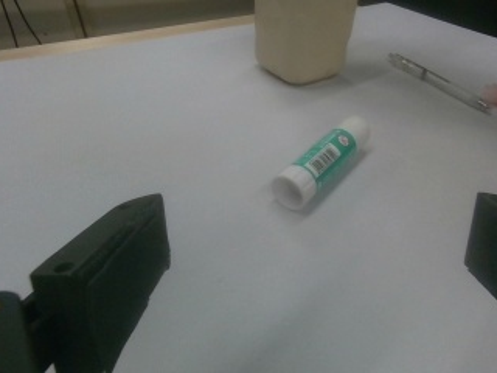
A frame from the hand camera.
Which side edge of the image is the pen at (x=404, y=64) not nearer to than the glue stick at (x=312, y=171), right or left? left
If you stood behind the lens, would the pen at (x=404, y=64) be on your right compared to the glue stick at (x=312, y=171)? yes
